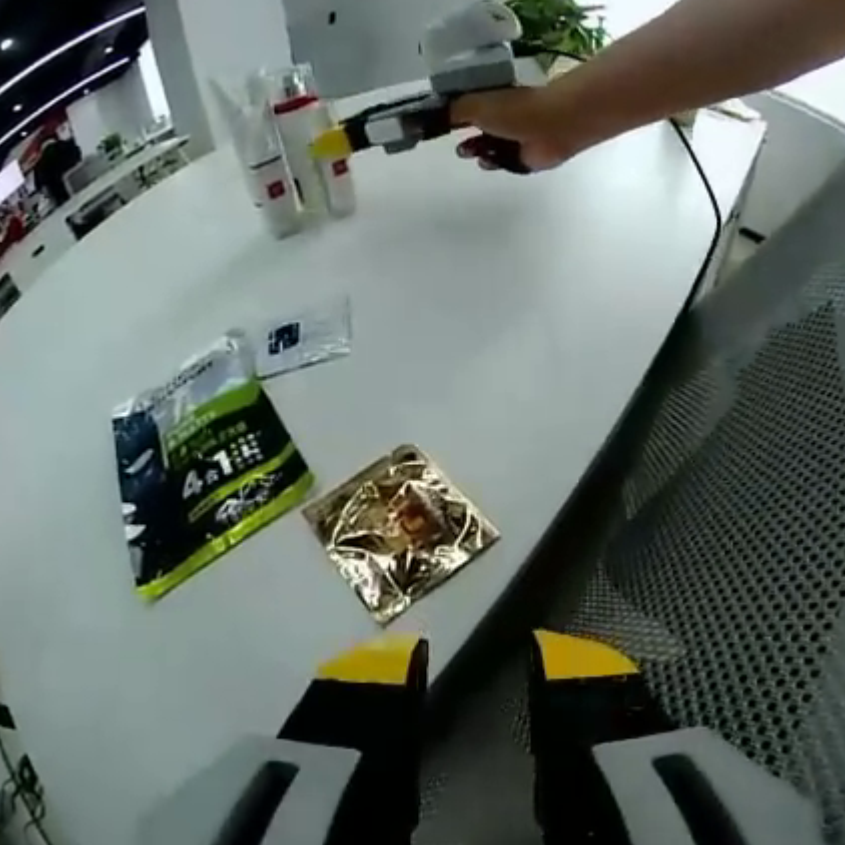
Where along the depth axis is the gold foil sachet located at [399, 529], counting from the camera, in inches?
6.8 inches

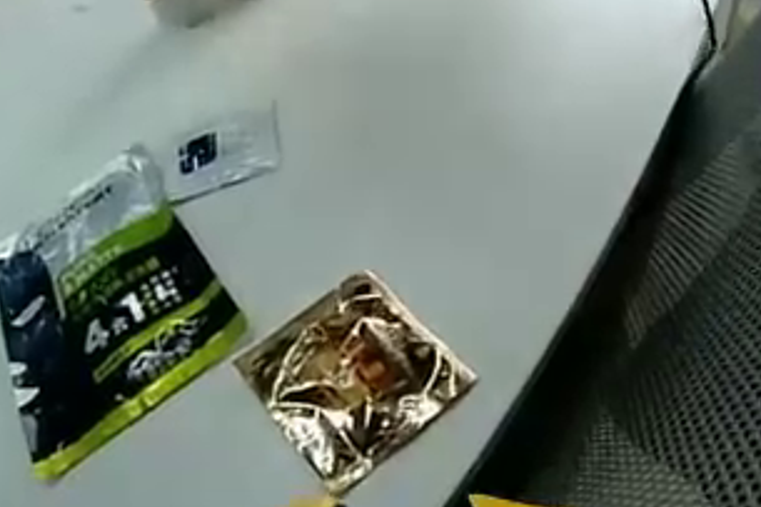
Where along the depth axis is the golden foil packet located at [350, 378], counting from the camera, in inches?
7.0 inches

